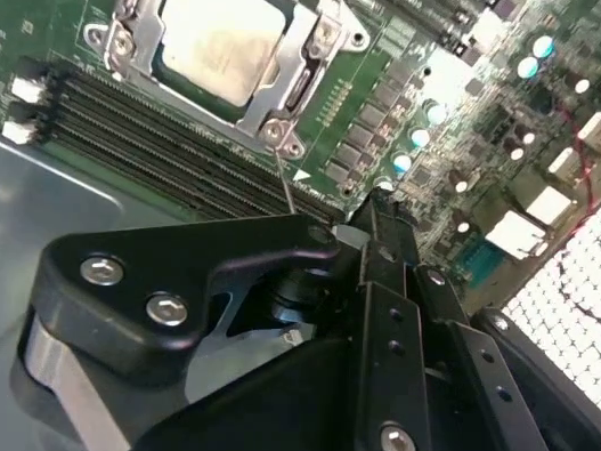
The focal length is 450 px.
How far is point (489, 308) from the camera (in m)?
0.122
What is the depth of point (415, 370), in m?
0.079
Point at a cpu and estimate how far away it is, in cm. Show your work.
Pixel: (222, 38)
Edges: (166, 7), (267, 60)
Size in pixels = √((267 - 166)² + (60 - 7)²) = 114 px
True size ≈ 4.3 cm
Distance from the camera = focal length × true size / size in pixels = 450 × 4.3 / 114 = 17.0 cm
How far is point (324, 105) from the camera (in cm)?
20.0
